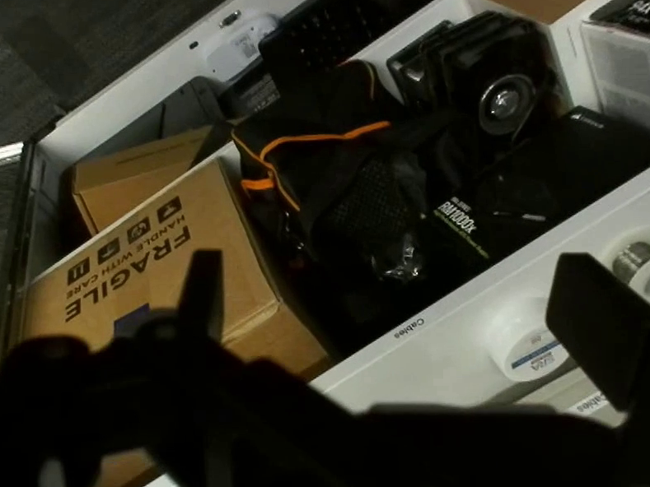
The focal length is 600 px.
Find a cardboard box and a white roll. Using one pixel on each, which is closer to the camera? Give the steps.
Cardboard box: at (116, 280), depth ≈ 73.5 cm
White roll: at (522, 345), depth ≈ 45.8 cm
Compare the depths: 45.8 < 73.5
Answer: white roll
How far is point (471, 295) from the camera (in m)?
0.459
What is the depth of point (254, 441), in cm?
8.6
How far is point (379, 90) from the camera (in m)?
0.782
